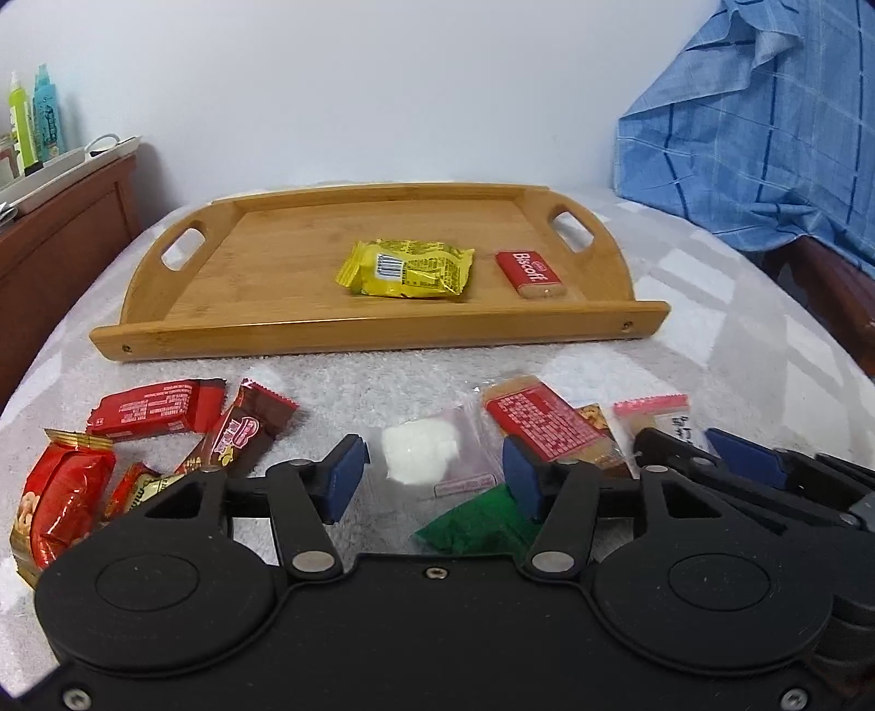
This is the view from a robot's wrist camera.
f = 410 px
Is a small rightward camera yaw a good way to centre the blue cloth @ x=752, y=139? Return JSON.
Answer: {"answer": "yes"}
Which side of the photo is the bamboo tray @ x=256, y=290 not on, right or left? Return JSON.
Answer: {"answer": "right"}
